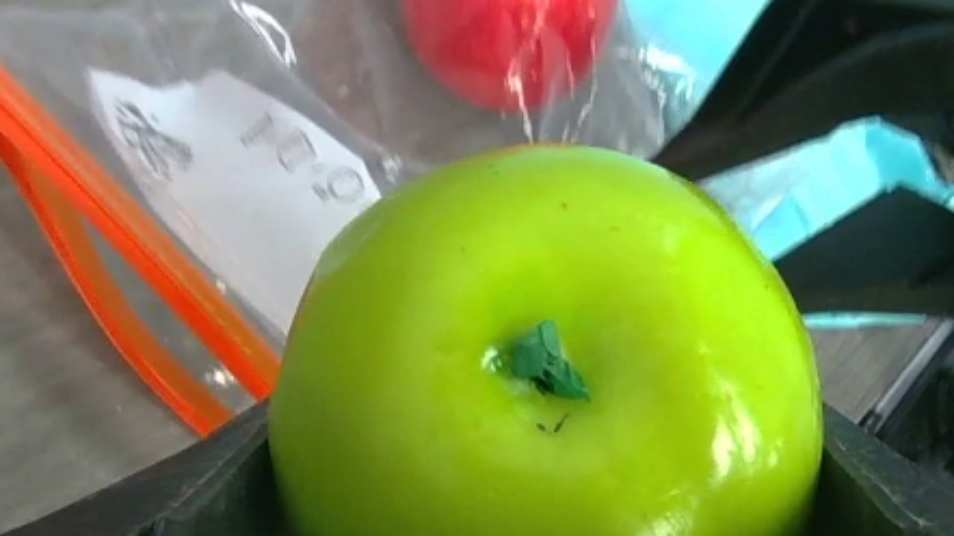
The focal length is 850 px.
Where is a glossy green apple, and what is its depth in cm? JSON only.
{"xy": [546, 411], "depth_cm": 9.6}
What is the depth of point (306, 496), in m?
0.101
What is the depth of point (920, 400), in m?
0.516
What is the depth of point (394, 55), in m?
0.323
